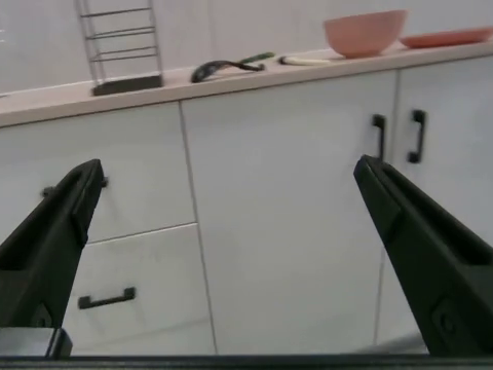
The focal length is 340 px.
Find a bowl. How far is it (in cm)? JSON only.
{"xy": [363, 34], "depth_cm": 60.6}
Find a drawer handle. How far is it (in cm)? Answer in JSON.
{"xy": [86, 303], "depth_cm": 60.6}
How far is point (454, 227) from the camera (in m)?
0.091
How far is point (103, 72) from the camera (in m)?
1.054
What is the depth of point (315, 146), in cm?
61.7
